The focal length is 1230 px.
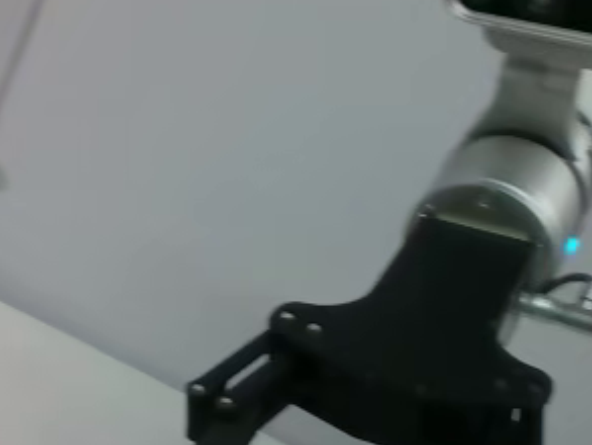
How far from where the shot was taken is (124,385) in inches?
33.68

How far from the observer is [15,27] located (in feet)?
3.03

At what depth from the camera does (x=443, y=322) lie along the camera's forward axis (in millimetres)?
394

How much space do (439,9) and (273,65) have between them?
0.12 meters

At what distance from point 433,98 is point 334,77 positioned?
0.07 m

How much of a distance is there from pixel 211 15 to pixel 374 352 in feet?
1.82

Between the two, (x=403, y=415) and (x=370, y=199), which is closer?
(x=403, y=415)

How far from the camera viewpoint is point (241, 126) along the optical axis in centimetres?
90.0

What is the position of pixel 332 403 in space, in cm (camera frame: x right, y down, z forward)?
(1.2, 5.8, 39.3)

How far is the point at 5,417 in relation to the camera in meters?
0.70

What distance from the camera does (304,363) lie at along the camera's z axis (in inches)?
15.62

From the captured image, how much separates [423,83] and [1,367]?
347mm

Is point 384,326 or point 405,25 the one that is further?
point 405,25

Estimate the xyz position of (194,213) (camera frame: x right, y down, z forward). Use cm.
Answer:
(-7.5, -0.7, 91.1)

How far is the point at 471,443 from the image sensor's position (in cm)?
37.8

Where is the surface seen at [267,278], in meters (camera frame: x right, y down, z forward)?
(-0.021, 0.041, 0.903)

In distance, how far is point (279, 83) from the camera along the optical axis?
0.89 meters

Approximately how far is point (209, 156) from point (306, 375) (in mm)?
521

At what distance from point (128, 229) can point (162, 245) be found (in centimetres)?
2.9

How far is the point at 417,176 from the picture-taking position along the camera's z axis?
87.6 centimetres
